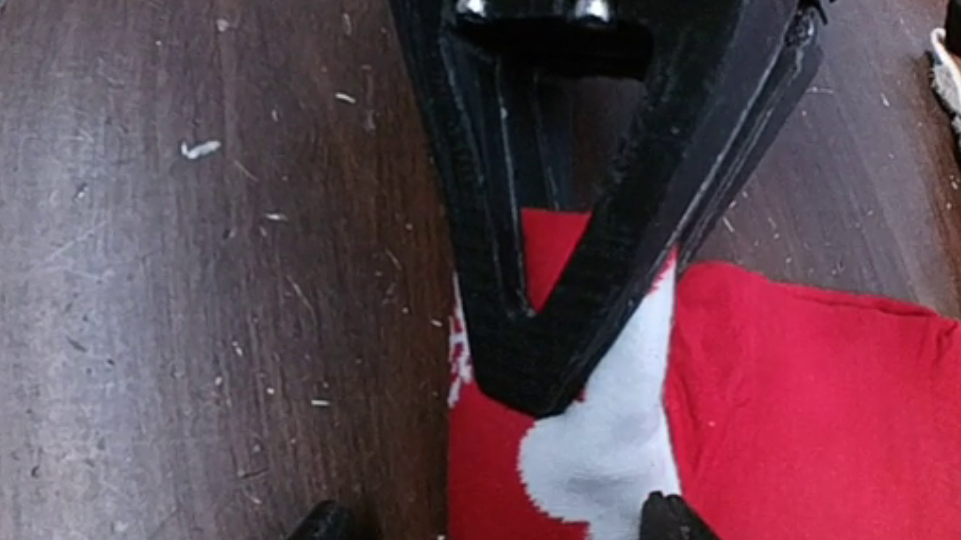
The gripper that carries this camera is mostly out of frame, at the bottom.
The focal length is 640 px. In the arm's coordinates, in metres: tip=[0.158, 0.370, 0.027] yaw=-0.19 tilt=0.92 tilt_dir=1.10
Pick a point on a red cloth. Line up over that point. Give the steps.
Red cloth: at (827, 414)
Where the gripper would land: (500, 532)
Gap right in the picture: about 0.090 m
Gap up in the picture: about 0.017 m
Picture right, in the arm's axes = (cos(yaw), sin(yaw)) = (cos(-0.19), sin(-0.19)) = (0.982, -0.189)
Picture up, in the arm's axes = (-sin(yaw), cos(yaw)) = (0.189, 0.982)
Move = gap right * picture right + gap up * picture up = 0.090 * (0.982, -0.189) + 0.017 * (0.189, 0.982) = (0.092, 0.000) m
New position = tip + move = (0.158, 0.370) + (0.092, 0.000) = (0.250, 0.370) m
Distance to move = sqrt(0.092^2 + 0.000^2) = 0.092 m
Lined up to begin with (within 0.02 m)? 0.092 >= 0.02, so no
